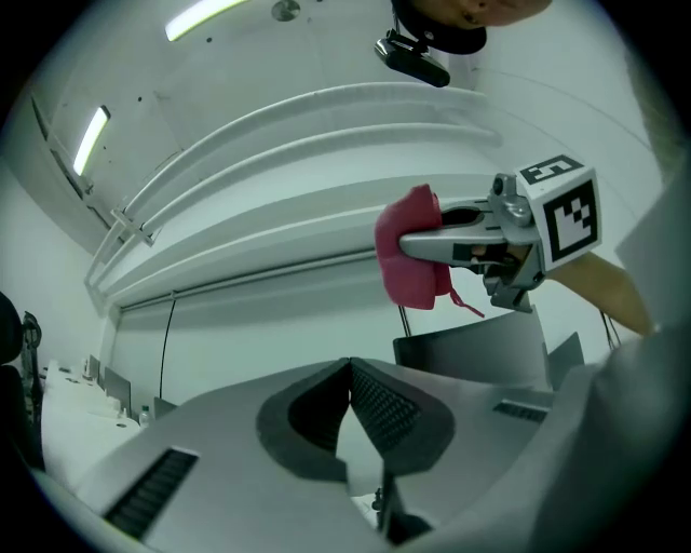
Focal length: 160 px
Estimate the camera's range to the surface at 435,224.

The surface at 435,224 sits 15.1 centimetres from the camera.

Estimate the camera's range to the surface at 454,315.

The surface at 454,315 sits 54.4 centimetres from the camera.

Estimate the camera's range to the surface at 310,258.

The surface at 310,258 sits 92.6 centimetres from the camera.

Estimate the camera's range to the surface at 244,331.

The surface at 244,331 sits 80.7 centimetres from the camera.

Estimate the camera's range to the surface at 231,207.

The surface at 231,207 sits 77.2 centimetres from the camera.

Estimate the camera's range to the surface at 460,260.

The surface at 460,260 sits 12.8 centimetres from the camera.

